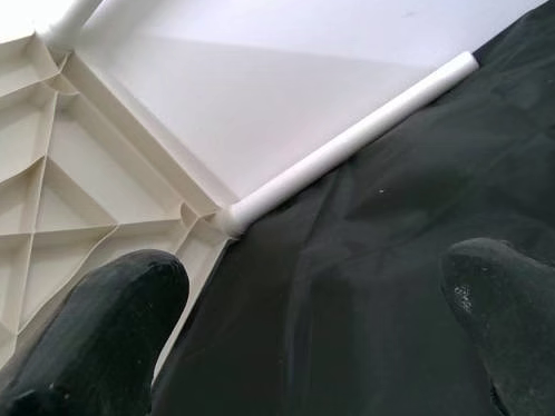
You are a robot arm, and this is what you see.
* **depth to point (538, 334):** 7.0 centimeters.
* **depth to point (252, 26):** 60.9 centimeters.
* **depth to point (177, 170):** 65.9 centimeters.
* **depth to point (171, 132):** 69.6 centimeters.
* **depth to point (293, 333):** 28.1 centimeters.
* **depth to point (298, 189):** 65.4 centimeters.
